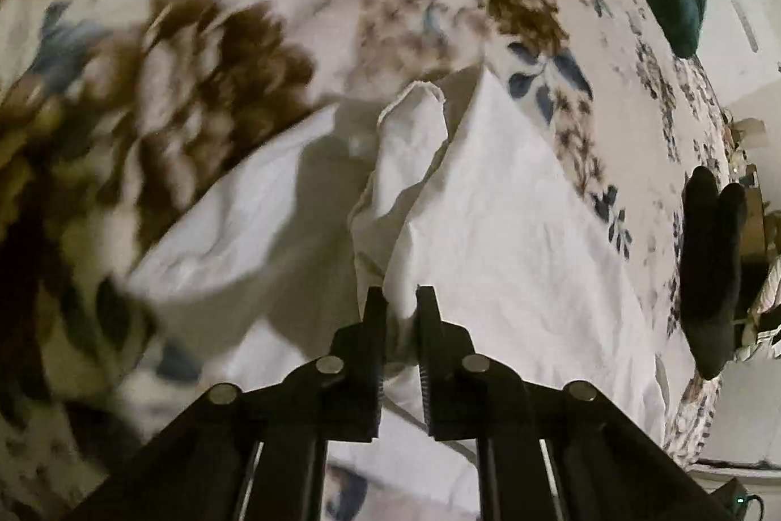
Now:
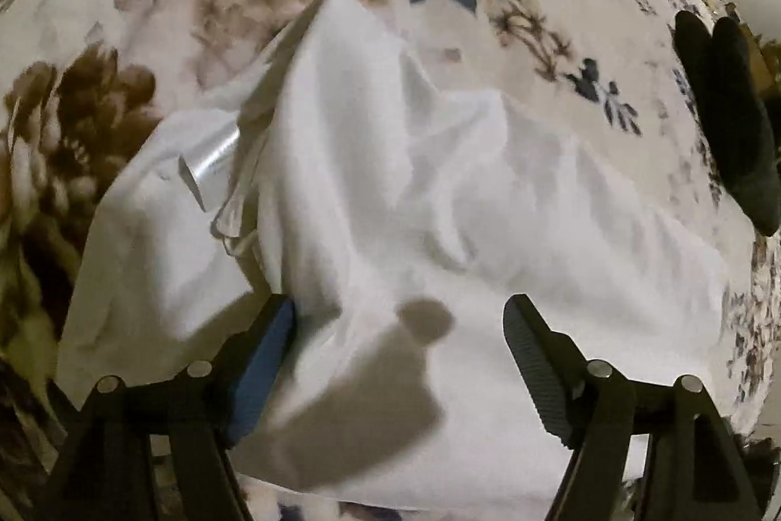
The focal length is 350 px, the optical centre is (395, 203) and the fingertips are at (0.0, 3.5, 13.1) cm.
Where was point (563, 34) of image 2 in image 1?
[601, 161]
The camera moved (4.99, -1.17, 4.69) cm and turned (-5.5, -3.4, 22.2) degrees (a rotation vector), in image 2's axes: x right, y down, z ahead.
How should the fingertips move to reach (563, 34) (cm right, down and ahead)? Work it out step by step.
Match in image 1: (601, 161)
Lens distortion: too large to triangulate
Estimated depth ≈ 22.6 cm
Right of the camera ≈ 13.1 cm
Down from the camera ≈ -13.1 cm
Offset = (right, down, depth) - fingertips = (13.1, -13.1, 22.6) - (0.0, 3.5, 13.1) = (13.1, -16.6, 9.5) cm
Between the fingers? no
